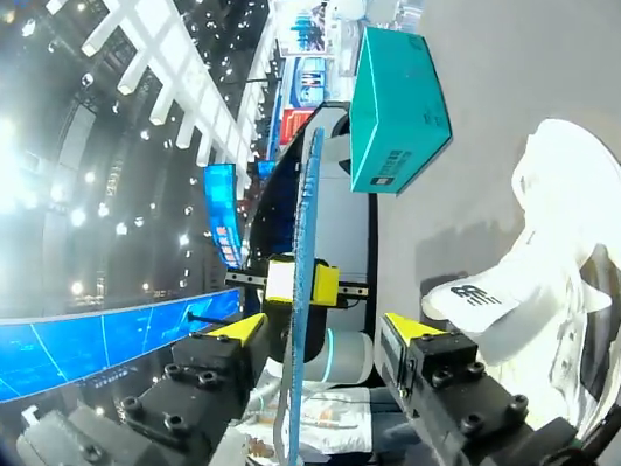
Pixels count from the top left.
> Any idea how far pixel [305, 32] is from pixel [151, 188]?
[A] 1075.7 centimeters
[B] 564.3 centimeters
B
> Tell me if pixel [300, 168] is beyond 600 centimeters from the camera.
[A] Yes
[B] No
B
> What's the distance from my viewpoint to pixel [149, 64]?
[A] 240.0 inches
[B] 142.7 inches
B
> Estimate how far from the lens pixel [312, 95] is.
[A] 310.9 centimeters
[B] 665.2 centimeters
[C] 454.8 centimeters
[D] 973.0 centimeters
B
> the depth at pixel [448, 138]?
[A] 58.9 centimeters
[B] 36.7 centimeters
B
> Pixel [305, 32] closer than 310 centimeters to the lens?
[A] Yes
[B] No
B
